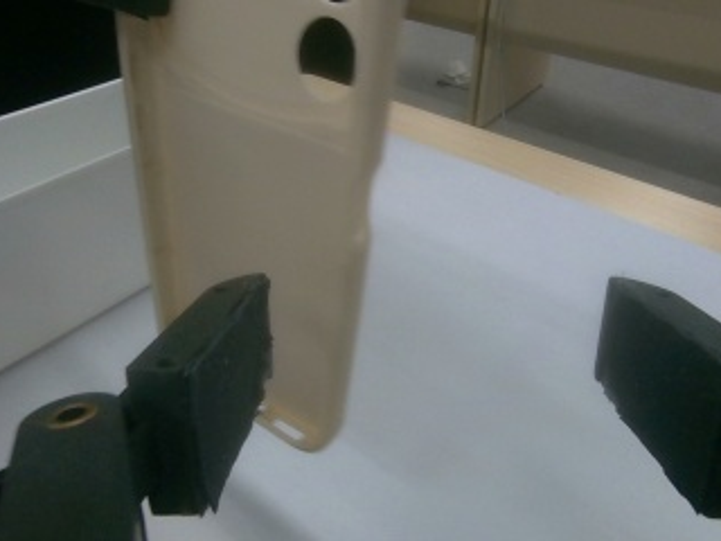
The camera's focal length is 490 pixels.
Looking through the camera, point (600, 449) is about 23 centimeters away.
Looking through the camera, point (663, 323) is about 8 centimeters away.
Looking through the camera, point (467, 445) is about 23 centimeters away.
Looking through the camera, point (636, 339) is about 8 centimeters away.
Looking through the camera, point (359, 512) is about 21 centimeters away.
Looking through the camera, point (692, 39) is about 127 centimeters away.
